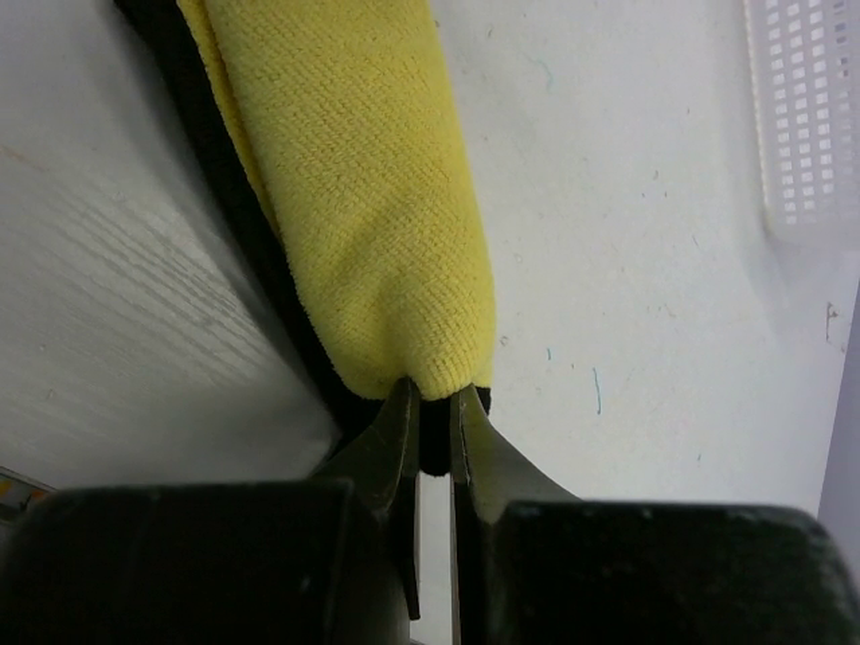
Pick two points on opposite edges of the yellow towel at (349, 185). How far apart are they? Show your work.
True size ≈ 5.7 cm
Opposite edges: (269, 217), (461, 142)
Apparent size = √((461 - 269)² + (217 - 142)²) = 206 px
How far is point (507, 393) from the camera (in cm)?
22.1
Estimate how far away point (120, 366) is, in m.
0.13
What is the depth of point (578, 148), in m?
0.25
